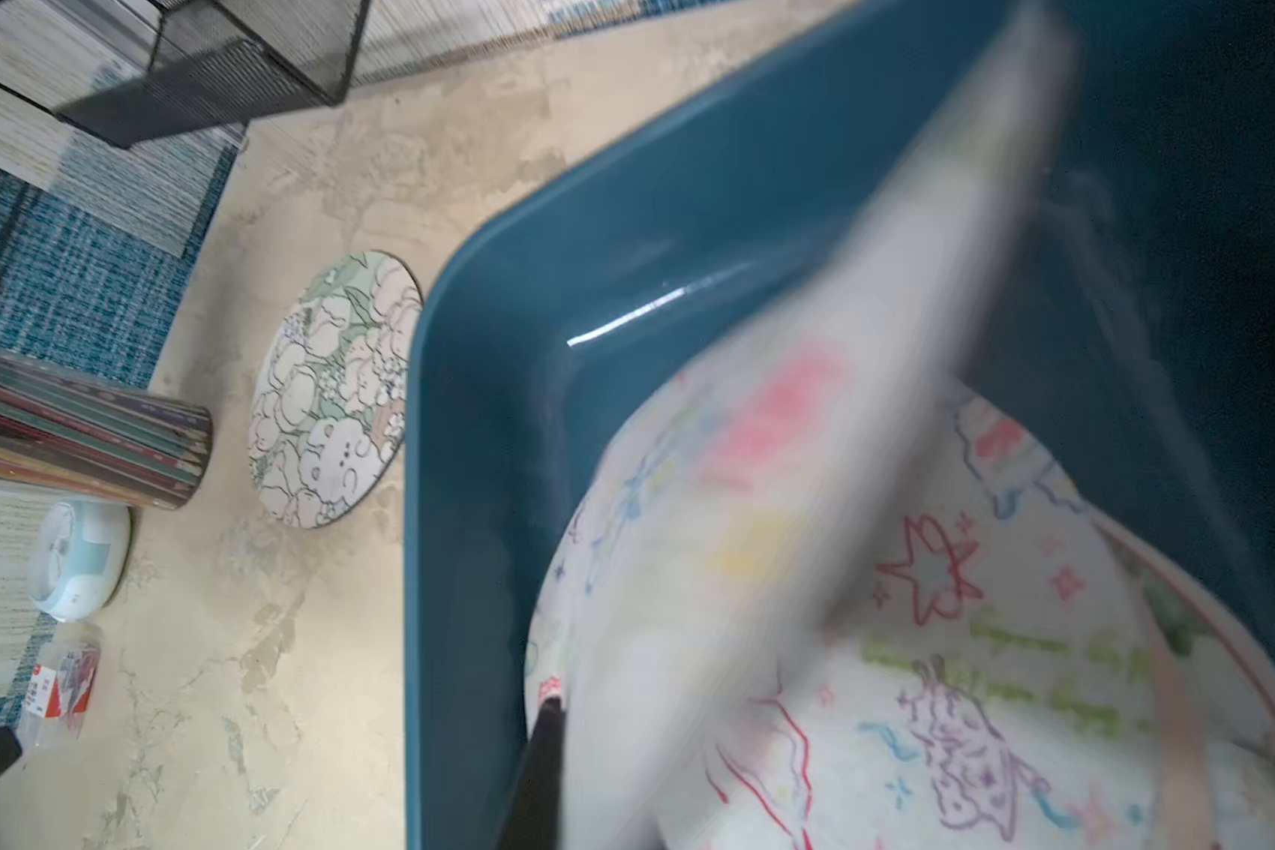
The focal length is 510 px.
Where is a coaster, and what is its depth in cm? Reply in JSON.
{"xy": [327, 413], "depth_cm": 34.1}
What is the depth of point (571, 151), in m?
0.285
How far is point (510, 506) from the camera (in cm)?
21.8
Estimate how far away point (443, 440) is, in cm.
19.8
